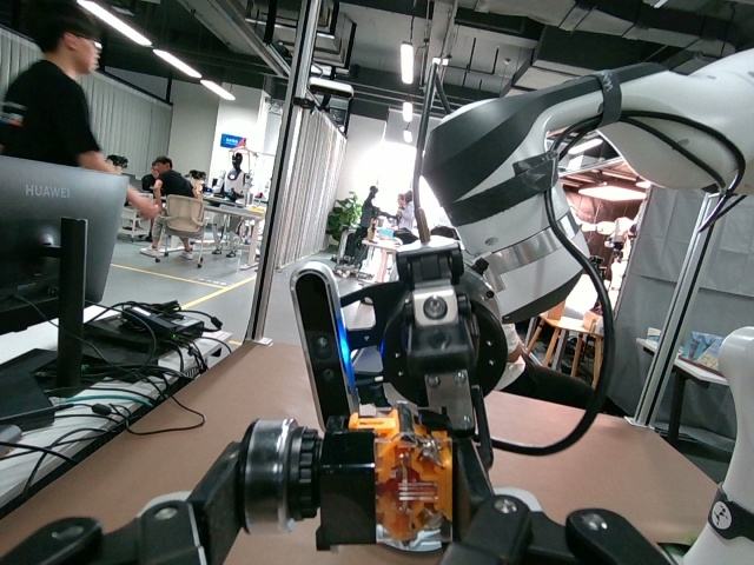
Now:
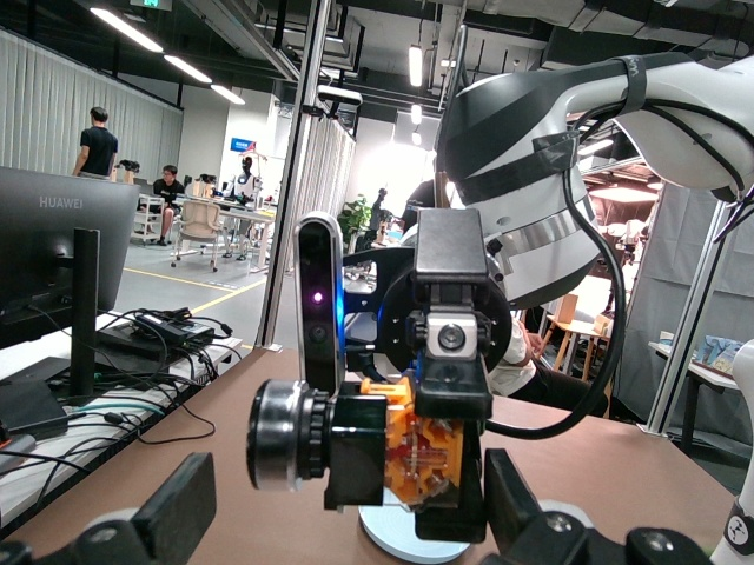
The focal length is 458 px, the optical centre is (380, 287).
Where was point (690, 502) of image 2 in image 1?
[676, 491]
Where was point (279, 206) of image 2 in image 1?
[269, 204]
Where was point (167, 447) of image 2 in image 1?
[157, 438]
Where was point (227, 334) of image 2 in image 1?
[217, 328]
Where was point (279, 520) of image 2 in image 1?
hidden
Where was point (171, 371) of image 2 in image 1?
[160, 363]
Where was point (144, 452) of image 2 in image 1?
[133, 443]
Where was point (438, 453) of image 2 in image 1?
moved
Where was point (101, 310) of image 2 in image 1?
[89, 301]
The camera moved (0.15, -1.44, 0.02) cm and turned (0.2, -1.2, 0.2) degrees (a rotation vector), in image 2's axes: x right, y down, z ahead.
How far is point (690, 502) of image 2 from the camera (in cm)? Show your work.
In image 1: (676, 491)
Lens distortion: small
Corrected for the turn = (676, 491) rotated by (-0.2, 1.2, -0.2) degrees = (691, 495)
Shift in y = 495 - 502 = -7 px, too small to triangulate
Depth by eye ~ 96.8 cm
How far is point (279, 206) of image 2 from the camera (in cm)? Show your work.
In image 1: (269, 204)
Lens distortion: small
Corrected for the turn = (269, 204) rotated by (-0.2, 1.2, -0.2) degrees = (279, 206)
Shift in x = 279 - 279 = 0 px, too small to triangulate
Depth by eye ~ 132.4 cm
